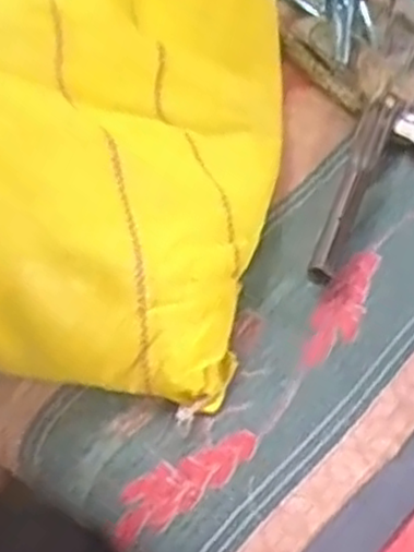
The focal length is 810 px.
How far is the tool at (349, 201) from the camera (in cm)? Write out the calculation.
Edge pixels: (388, 95), (315, 282)
Real size parallel to the image plane ≈ 13.5 cm
Size in pixels = sqrt((388 - 315)^2 + (282 - 95)^2) = 201 px
Distance from the camera = focal length * real size / size in pixels = 810 * 13.5 / 201 = 54.4 cm
